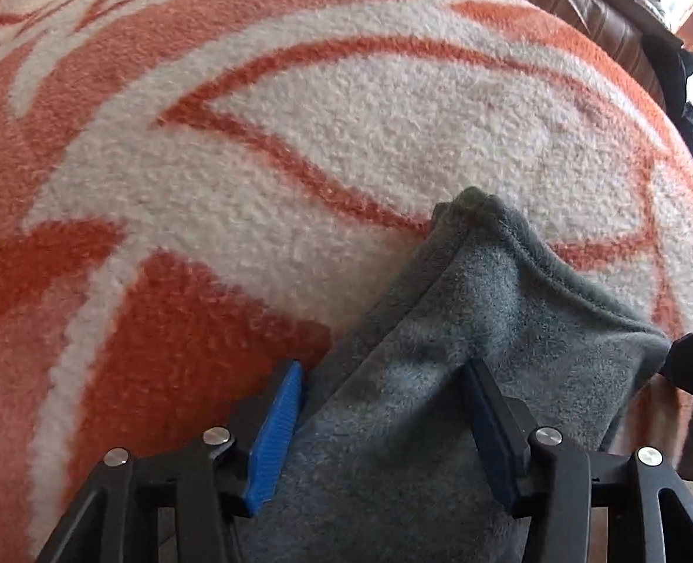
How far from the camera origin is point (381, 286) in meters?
0.150

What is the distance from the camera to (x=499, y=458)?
0.242 feet

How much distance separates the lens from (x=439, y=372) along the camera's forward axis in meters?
0.112

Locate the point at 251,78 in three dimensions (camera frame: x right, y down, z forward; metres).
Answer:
(-0.054, -0.109, 0.171)

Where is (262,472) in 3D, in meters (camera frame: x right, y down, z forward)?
(-0.021, 0.045, 0.075)

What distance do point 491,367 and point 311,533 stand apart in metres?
0.084

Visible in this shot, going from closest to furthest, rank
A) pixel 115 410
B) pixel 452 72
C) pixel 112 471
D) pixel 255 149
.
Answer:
pixel 112 471, pixel 115 410, pixel 255 149, pixel 452 72

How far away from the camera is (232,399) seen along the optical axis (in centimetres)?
13.2

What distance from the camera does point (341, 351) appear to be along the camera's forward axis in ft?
0.397

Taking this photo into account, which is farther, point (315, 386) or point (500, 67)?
point (500, 67)

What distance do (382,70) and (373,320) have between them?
0.153 metres

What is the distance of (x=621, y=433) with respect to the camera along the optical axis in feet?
0.456

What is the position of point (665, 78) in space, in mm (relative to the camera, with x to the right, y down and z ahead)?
(766, -500, 514)

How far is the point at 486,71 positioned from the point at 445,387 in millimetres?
210

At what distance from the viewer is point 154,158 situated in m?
0.149

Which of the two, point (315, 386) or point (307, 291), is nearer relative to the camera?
point (315, 386)

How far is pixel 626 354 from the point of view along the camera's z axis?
116 mm

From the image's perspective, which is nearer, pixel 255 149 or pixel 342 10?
pixel 255 149

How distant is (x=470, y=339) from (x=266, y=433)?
71 millimetres

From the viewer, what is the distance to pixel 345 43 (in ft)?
0.625

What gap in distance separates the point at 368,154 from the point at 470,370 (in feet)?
0.368

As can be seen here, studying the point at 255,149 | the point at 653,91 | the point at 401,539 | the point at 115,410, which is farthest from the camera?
the point at 653,91

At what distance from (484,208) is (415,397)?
7.2 centimetres
